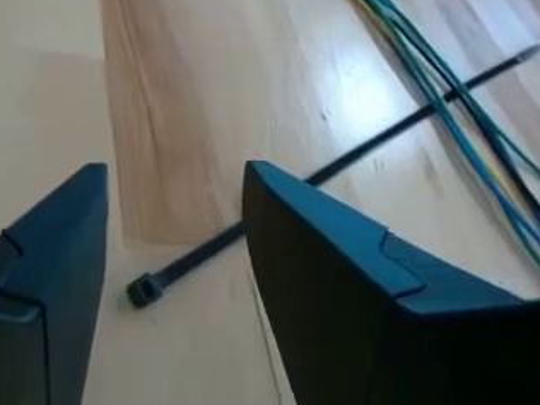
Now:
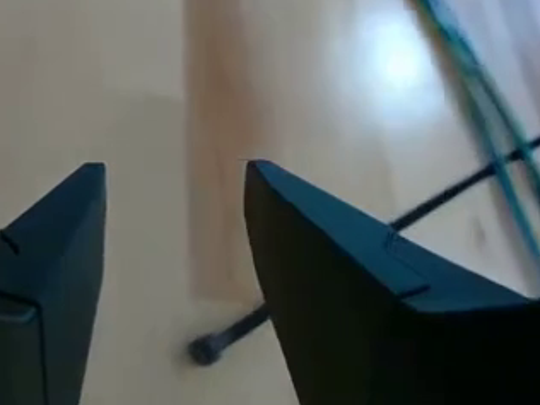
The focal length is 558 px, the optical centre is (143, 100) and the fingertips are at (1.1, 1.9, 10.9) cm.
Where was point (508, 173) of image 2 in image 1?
[448, 111]
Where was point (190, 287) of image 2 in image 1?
[123, 232]
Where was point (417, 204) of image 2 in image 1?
[360, 141]
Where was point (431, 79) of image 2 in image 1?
[356, 33]
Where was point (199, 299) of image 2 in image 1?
[135, 242]
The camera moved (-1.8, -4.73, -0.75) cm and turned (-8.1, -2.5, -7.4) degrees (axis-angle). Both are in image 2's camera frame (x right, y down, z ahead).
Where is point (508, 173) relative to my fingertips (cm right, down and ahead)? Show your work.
In image 1: (448, 111)
Lens distortion: small
With the camera's turn undone = (448, 111) rotated by (8.1, 2.5, 7.4) degrees = (482, 73)
Disparity in y = 73 - 173 = -100 px
Pixels from centre = 73 - 100 = -27 px
Depth = (focal length × move down - pixels from centre × move ahead) / disparity = (558 × (-4.73) - (-27) × (-0.75)) / (-100) = (-2639.34 - 20.25) / (-100) = -2659.59 / (-100) = 26.6 cm
Right of the camera ≈ 17.6 cm
Down from the camera ≈ 3.5 cm
Offset = (right, down, depth) - fingertips = (17.6, 3.5, 26.6) - (1.1, 1.9, 10.9) = (16.5, 1.6, 15.7) cm
Would the fingertips close on that exact spot? no
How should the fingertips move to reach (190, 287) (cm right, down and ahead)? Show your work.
In image 1: (123, 232)
Lens distortion: small
With the camera's turn undone = (123, 232) rotated by (8.1, 2.5, 7.4) degrees = (136, 149)
Disparity in y = 149 - 287 = -138 px
Pixels from centre = 149 - 100 = 49 px
Depth = (focal length × move down - pixels from centre × move ahead) / disparity = (558 × (-4.73) - 49 × (-0.75)) / (-138) = (-2639.34 - (-36.75)) / (-138) = -2602.59 / (-138) = 18.9 cm
Right of the camera = (x - centre x) × depth / focal length = (190 - 143) × 18.9 / 558 = 1.6 cm
Down from the camera = (y - centre y) × depth / focal length = (287 - 100) × 18.9 / 558 = 6.3 cm
Offset = (right, down, depth) - fingertips = (1.6, 6.3, 18.9) - (1.1, 1.9, 10.9) = (0.5, 4.4, 8.0) cm
Would the fingertips close on that exact spot? no
